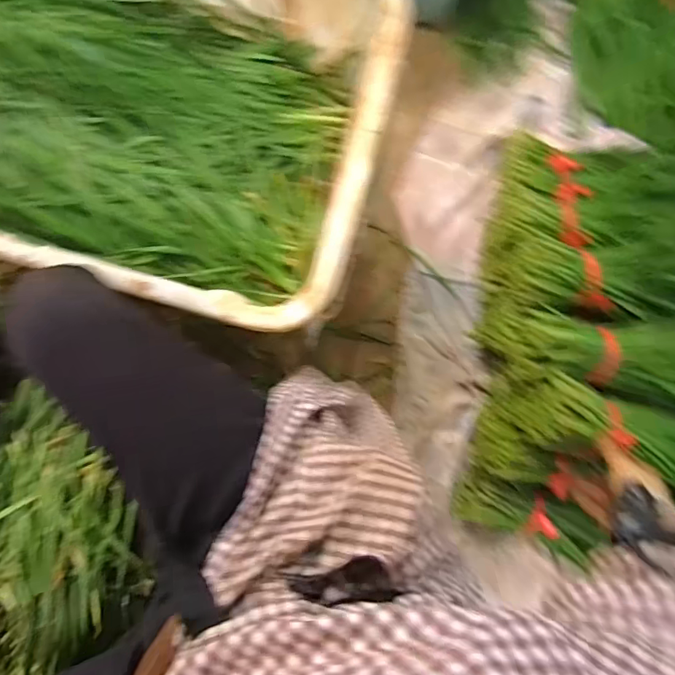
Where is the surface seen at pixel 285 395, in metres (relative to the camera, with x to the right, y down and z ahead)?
(-0.056, 0.056, 0.477)

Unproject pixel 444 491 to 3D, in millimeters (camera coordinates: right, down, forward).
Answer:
(168, 254, 857)

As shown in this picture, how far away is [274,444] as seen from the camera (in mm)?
428

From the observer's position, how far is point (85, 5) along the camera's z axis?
0.63 meters

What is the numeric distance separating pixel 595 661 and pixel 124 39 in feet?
2.60

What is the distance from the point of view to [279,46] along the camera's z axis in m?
0.69

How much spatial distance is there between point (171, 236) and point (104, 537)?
0.38 metres

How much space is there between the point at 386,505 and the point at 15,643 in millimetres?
468

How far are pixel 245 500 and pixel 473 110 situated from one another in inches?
34.83

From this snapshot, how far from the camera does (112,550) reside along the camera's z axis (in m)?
0.51

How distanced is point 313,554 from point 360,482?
65mm

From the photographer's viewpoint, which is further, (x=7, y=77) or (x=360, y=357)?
(x=360, y=357)

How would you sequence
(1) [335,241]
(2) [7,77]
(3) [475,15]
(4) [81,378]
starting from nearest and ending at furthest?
(4) [81,378], (1) [335,241], (2) [7,77], (3) [475,15]

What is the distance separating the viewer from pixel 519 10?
3.149 feet

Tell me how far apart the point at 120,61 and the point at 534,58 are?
77.0cm

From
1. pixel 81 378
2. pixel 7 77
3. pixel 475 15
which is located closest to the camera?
pixel 81 378

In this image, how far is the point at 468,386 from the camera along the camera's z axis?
0.89 metres

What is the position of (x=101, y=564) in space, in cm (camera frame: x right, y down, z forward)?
(-26.1, 24.8, 50.5)

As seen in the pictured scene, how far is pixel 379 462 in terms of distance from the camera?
412 millimetres

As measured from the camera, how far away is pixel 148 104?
2.134ft

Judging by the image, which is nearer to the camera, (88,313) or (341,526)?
(341,526)

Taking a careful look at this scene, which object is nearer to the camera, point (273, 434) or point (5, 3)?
point (273, 434)

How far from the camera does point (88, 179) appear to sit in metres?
0.61
